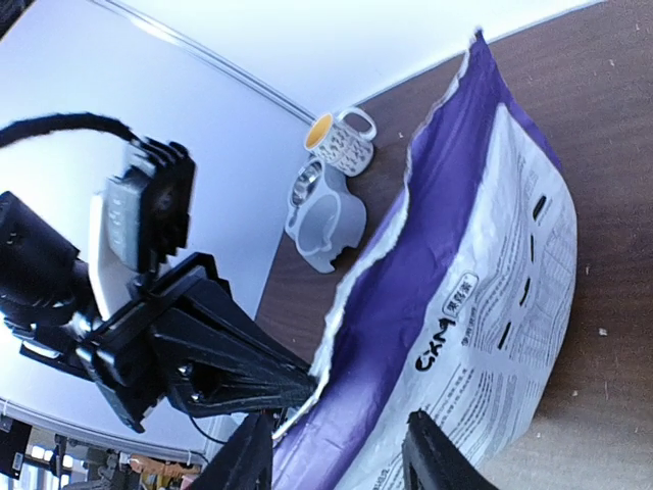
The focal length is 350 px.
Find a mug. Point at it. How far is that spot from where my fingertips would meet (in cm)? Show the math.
Where the fingertips would meet: pixel (337, 427), depth ≈ 9.2 cm
Mug: pixel (334, 142), depth ≈ 64.1 cm
Ahead = object depth - fingertip depth = 64.1 - 9.2 = 54.9 cm
Right of the fingertips ≈ 0.3 cm
Down from the fingertips ≈ -24.5 cm
Distance = √(ahead² + right² + down²) = √(54.9² + 0.3² + (-24.5)²) = 60.1 cm
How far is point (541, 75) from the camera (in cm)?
41.8
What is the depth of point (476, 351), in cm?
16.3
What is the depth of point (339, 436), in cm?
13.2
